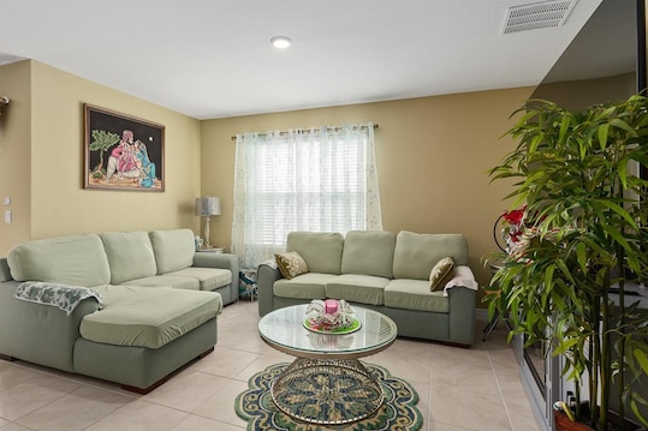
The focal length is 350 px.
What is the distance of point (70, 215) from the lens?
3398 millimetres

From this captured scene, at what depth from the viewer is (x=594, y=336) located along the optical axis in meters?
1.31

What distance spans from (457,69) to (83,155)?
3.83 meters

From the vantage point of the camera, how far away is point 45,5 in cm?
218

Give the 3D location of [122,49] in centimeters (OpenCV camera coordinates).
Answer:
(-169, -139, 284)

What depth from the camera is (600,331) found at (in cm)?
132

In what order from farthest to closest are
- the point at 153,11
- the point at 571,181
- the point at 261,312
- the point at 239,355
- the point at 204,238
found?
the point at 204,238, the point at 261,312, the point at 239,355, the point at 153,11, the point at 571,181

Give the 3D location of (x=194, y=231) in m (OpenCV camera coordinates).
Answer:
(-1.96, 0.23, 5.19)

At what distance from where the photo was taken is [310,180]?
15.1 feet

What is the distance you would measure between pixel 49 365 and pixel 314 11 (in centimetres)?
317

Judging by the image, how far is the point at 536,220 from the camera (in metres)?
1.36

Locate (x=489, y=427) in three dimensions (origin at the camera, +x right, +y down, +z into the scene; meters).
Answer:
(0.94, 1.22, 2.07)

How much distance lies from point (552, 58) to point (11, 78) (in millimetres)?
4868

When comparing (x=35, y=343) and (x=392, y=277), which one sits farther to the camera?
(x=392, y=277)

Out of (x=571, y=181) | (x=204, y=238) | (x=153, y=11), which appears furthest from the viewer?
(x=204, y=238)

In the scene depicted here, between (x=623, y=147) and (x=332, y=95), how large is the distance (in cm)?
330

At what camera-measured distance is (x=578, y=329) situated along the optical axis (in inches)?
48.9

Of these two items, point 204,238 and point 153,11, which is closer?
point 153,11

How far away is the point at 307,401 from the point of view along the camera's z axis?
2.24 m

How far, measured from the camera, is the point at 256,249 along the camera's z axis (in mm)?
4842

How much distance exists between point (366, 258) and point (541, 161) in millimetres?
2845

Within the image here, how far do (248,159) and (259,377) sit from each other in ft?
10.0
